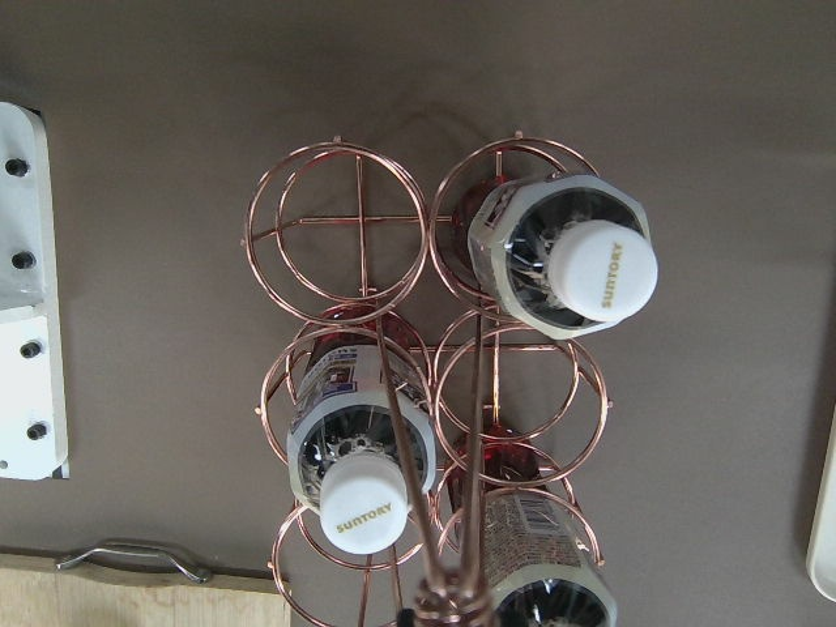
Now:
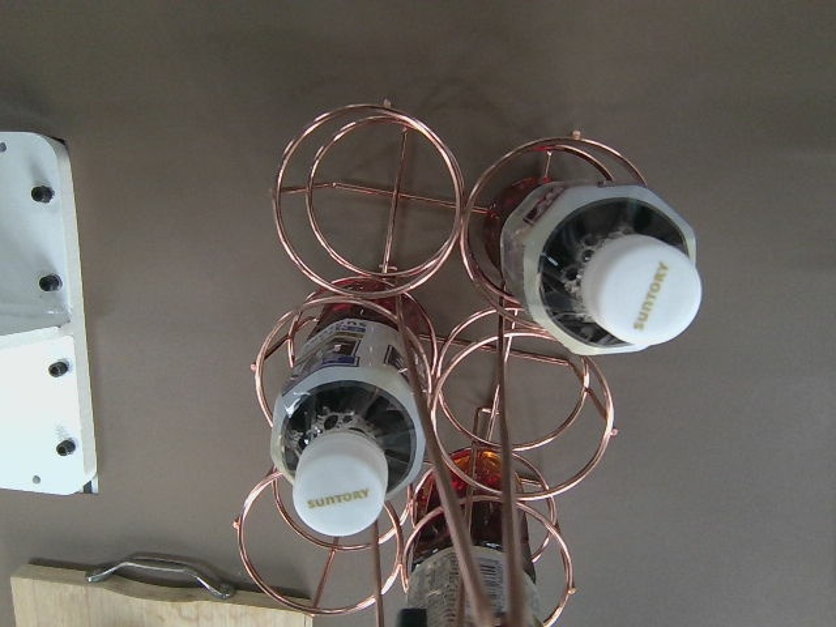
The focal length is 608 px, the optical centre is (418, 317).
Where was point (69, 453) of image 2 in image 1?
[41, 438]
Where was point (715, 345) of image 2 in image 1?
[687, 335]
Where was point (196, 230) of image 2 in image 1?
[180, 210]
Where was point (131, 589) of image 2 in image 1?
[103, 576]
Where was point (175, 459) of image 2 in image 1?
[152, 443]
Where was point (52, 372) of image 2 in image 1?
[24, 353]
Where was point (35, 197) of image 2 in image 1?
[10, 170]
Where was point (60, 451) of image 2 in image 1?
[31, 435]
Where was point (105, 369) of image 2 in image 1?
[79, 351]
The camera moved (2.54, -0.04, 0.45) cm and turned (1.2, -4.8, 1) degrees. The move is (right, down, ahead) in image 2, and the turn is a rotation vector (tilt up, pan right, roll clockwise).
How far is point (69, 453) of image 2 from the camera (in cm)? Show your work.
In image 1: (41, 438)
Lens distortion: small
Corrected for the turn = (41, 438) rotated by (-1.2, 4.8, -1) degrees = (109, 451)
Shift in x = 109 - 69 = 40 px
Pixels from centre = 109 - 418 = -309 px
Depth = (focal length * move right - pixels from centre * move ahead) / shift = (608 * 2.54 - (-309) * 0.45) / 40 = (1544.32 - (-139.05)) / 40 = 1683.37 / 40 = 42.1 cm
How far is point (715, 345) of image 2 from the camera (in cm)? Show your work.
In image 1: (687, 335)
Lens distortion: small
Corrected for the turn = (687, 335) rotated by (-1.2, 4.8, -1) degrees = (751, 343)
Shift in x = 751 - 715 = 36 px
Pixels from centre = 751 - 418 = 333 px
Depth = (focal length * move right - pixels from centre * move ahead) / shift = (608 * 2.54 - 333 * 0.45) / 36 = (1544.32 - 149.85) / 36 = 1394.47 / 36 = 38.7 cm
